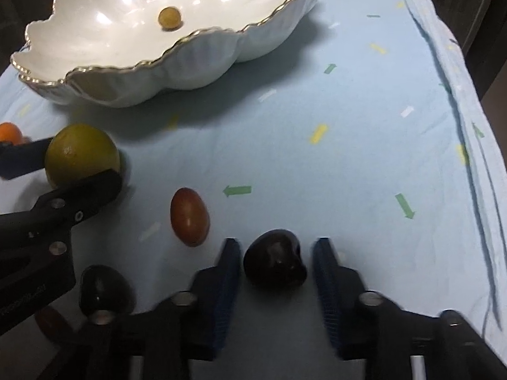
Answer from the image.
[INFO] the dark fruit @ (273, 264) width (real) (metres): 0.024
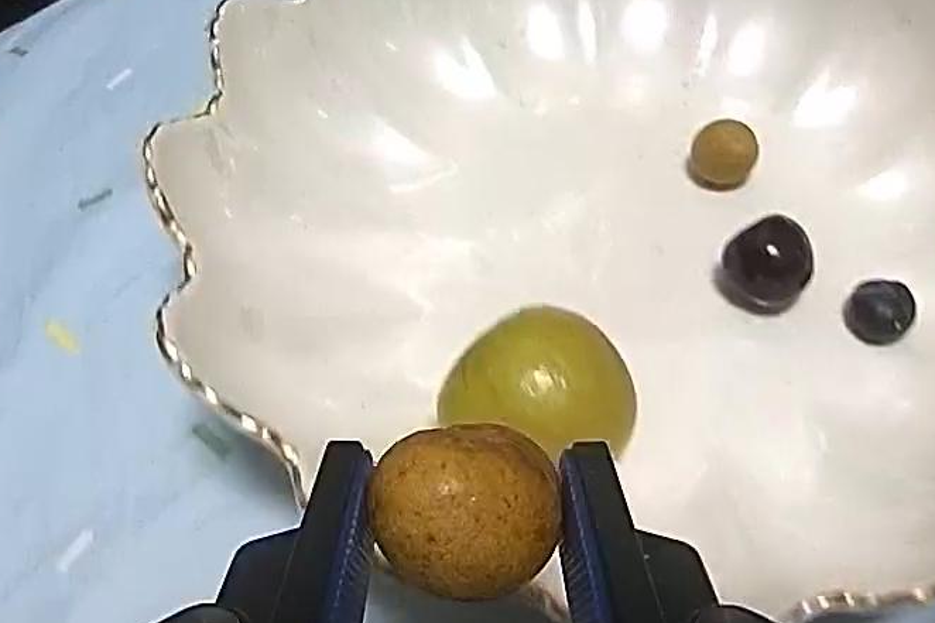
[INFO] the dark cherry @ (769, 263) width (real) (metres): 0.029
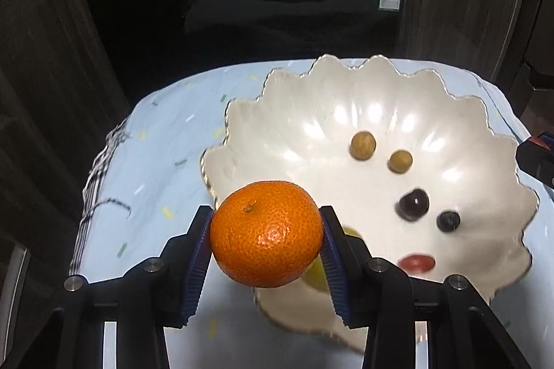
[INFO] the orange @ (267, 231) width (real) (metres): 0.041
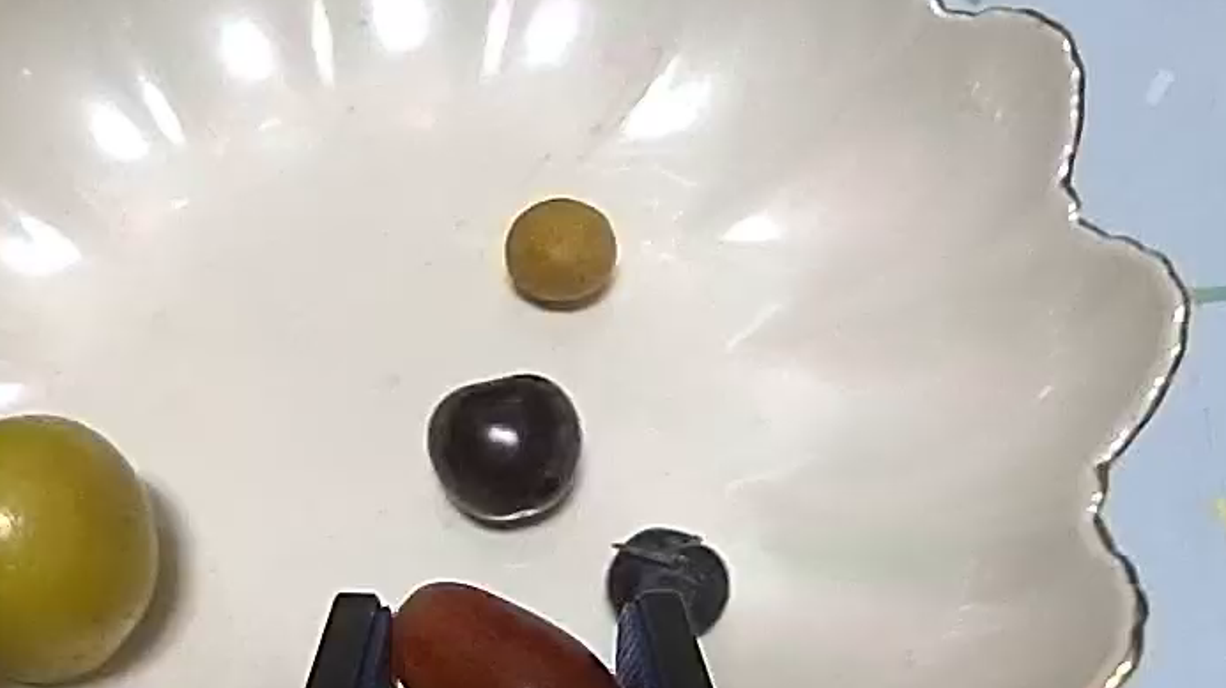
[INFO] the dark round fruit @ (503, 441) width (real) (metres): 0.027
